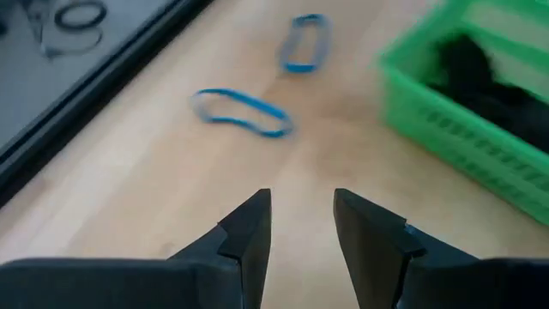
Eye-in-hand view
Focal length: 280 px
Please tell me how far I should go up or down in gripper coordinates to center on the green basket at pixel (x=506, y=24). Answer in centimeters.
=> up 7.7 cm
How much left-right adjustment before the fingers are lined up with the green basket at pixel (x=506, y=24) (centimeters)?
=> right 14.7 cm
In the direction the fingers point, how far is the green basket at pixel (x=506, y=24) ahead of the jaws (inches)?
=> 4.4 in
